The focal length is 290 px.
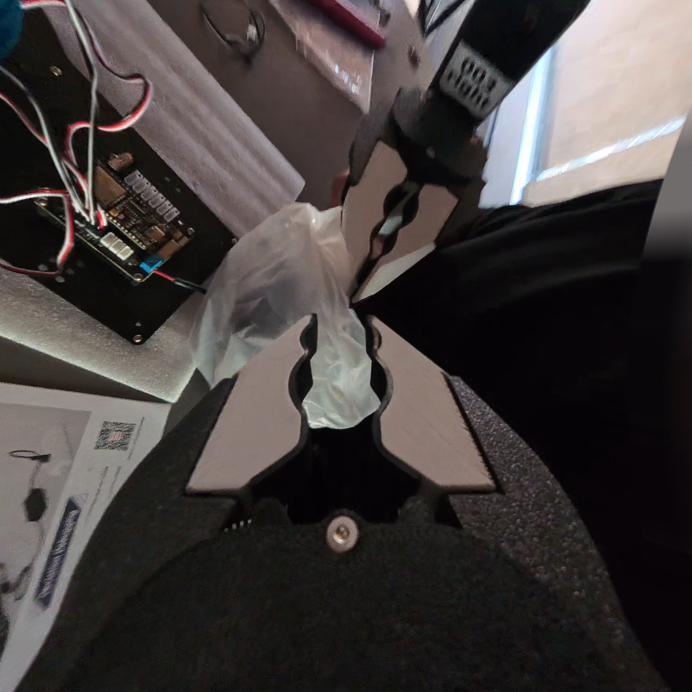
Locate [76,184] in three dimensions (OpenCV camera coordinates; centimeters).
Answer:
(-15.0, -9.0, 16.1)

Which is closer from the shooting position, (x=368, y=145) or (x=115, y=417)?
(x=368, y=145)

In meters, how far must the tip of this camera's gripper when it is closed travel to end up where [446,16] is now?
2.94

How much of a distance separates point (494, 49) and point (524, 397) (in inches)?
9.56

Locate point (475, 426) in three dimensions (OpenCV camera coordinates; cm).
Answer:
(3.4, 2.1, 7.7)

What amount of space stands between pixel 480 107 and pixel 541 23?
5.3cm

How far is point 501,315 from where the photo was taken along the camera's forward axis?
29.1cm

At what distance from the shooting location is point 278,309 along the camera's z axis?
16.4cm

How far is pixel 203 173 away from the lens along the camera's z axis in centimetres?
26.6

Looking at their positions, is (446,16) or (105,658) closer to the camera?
(105,658)

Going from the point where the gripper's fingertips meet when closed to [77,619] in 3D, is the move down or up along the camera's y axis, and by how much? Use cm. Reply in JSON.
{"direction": "down", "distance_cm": 5.7}

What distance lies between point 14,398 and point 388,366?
24.3cm

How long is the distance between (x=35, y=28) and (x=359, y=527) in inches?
13.61

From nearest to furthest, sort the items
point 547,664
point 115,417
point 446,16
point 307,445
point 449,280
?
1. point 547,664
2. point 307,445
3. point 115,417
4. point 449,280
5. point 446,16

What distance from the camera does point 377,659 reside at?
0.127 feet

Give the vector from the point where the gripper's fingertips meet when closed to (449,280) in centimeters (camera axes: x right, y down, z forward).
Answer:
(12.2, -6.3, 18.9)

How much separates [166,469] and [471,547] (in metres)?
0.07

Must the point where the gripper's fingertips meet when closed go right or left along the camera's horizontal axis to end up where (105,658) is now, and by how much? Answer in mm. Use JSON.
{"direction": "left", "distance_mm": 32}

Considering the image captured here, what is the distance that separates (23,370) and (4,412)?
1.07 inches

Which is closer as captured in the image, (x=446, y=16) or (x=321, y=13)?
(x=321, y=13)

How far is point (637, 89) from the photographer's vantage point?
74.90 inches

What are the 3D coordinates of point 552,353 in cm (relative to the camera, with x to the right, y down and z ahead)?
(18.2, 0.7, 25.5)

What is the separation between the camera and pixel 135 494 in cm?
6.1

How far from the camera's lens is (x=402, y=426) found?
7.7cm

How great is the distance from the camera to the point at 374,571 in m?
0.05

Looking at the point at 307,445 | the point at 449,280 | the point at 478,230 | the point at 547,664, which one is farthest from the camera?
the point at 478,230

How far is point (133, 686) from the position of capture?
37mm
